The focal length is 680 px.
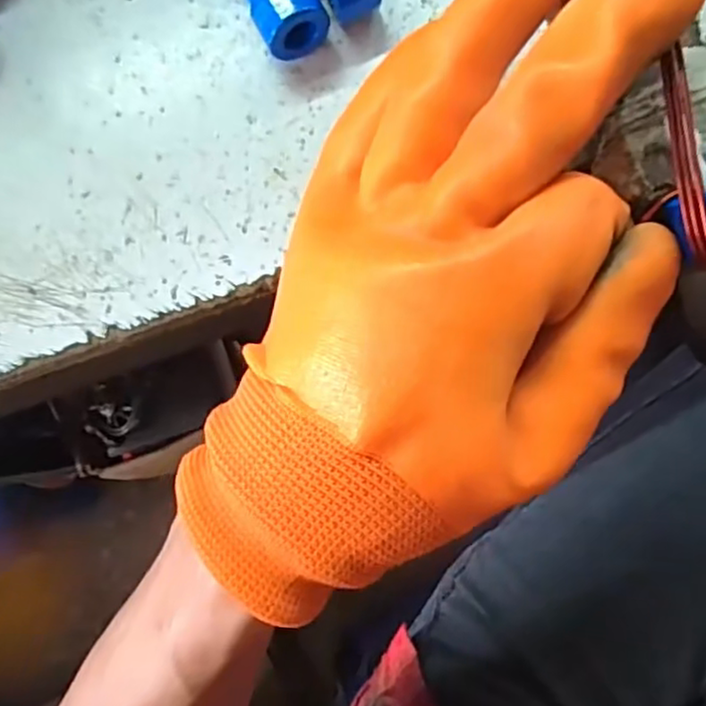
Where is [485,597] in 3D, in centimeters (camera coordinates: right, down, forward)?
(8.1, 14.6, 39.7)

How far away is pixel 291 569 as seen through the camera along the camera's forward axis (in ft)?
0.626

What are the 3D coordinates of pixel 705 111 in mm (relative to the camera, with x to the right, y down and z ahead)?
(97, -66, 180)

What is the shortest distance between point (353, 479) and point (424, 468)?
0.019m

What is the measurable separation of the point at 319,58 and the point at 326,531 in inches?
7.93

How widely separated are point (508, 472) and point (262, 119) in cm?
18.9

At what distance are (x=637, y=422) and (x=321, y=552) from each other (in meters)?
0.293

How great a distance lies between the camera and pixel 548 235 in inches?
6.44

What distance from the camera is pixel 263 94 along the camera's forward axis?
11.37 inches

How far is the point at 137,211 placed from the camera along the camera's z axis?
0.950 ft

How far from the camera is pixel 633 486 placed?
1.264 ft

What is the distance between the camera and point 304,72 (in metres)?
0.288

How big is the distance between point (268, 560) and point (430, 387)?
0.072 m

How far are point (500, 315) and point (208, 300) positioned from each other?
0.152 meters

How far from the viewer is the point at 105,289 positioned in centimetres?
28.7

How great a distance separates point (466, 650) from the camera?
15.09 inches

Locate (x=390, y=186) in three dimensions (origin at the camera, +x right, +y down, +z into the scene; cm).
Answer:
(1.1, -4.5, 18.7)

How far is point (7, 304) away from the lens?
0.959ft
